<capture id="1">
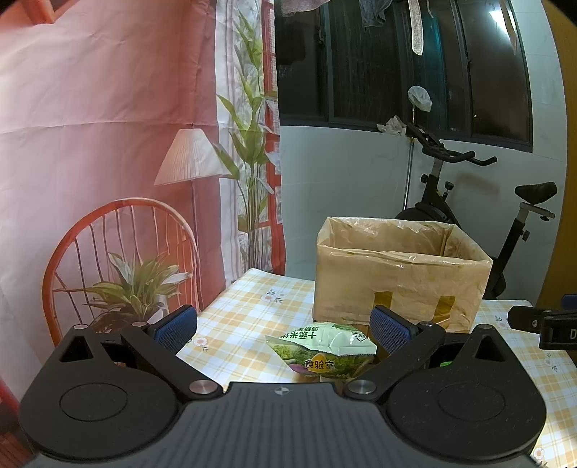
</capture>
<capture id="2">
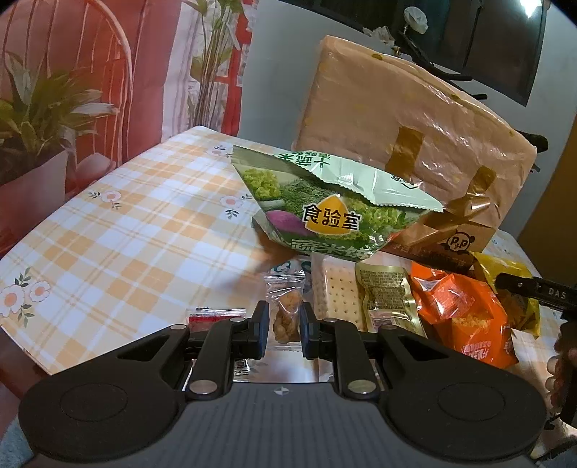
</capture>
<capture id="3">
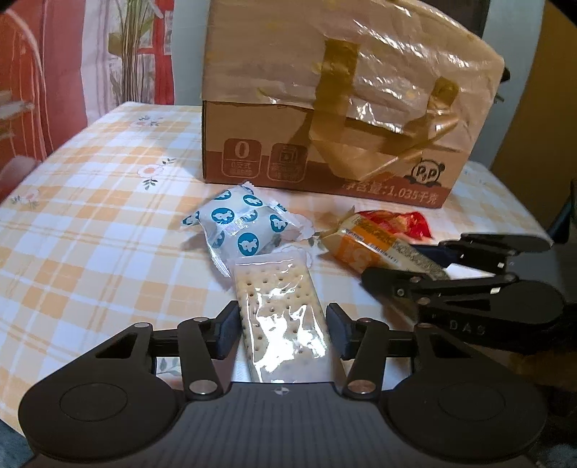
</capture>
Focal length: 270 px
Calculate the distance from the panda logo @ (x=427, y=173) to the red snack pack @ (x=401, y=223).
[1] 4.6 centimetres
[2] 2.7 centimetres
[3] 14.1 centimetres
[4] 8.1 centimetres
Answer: [4]
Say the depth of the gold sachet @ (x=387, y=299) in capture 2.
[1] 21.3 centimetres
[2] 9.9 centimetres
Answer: [1]
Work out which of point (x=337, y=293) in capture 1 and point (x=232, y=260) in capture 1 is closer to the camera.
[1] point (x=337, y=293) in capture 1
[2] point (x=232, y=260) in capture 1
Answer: [1]
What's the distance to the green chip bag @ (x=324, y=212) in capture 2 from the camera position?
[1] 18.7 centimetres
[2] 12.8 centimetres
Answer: [1]
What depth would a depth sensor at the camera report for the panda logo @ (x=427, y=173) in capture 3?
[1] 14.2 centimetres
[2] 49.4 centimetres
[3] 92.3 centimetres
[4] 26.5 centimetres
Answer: [4]
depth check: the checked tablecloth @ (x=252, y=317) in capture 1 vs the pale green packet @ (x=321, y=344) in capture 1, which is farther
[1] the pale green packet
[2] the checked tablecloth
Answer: [2]
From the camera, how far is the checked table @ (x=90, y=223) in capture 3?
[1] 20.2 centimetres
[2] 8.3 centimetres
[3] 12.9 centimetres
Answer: [1]
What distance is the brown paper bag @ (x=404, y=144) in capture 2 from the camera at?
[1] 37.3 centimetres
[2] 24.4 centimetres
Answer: [2]
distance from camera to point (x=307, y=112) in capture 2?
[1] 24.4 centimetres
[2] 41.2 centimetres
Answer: [1]
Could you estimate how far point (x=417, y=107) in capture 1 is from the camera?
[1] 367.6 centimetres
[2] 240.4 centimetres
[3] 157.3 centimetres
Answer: [3]
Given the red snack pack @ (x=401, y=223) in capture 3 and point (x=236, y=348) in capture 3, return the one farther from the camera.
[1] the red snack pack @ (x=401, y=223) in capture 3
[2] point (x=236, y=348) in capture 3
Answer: [1]
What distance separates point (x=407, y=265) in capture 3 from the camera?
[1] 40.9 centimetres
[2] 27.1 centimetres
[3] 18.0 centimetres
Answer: [3]
